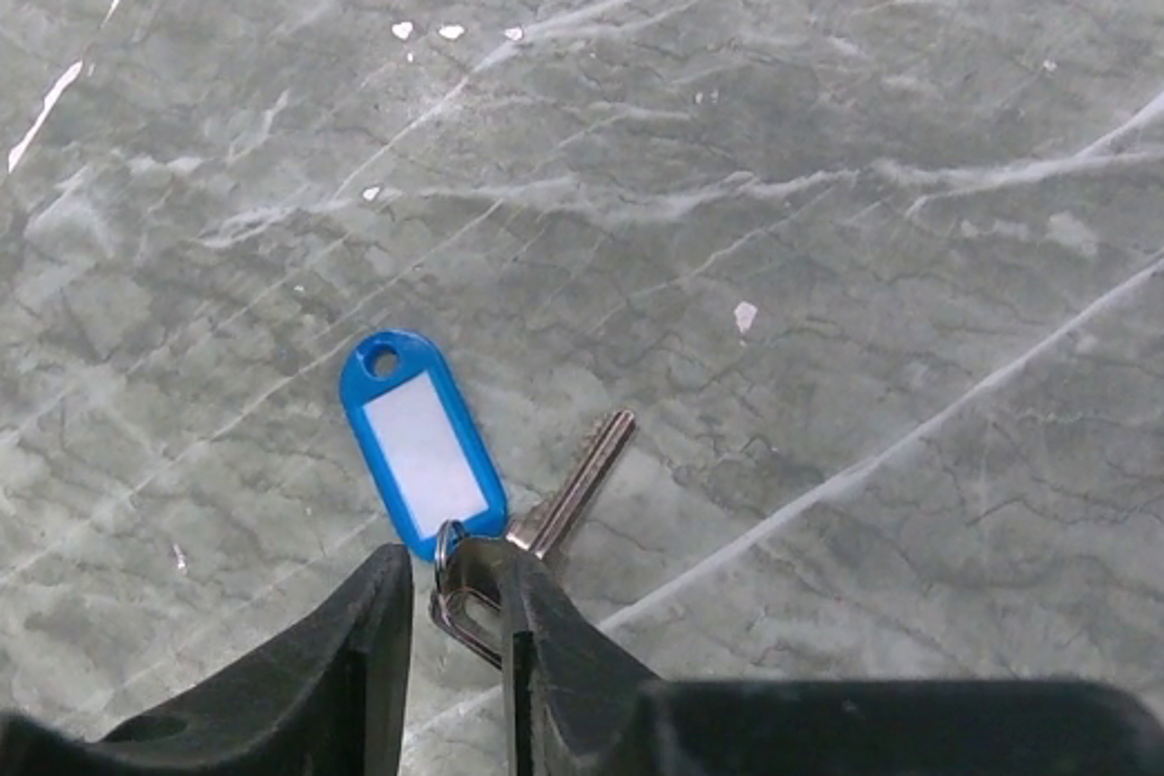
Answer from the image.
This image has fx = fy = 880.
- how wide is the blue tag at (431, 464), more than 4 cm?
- No.
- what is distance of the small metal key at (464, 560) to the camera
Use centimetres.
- 16.5 cm.
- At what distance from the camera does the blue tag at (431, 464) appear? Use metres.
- 0.168 m.
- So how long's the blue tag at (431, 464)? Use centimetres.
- 4.0 cm.
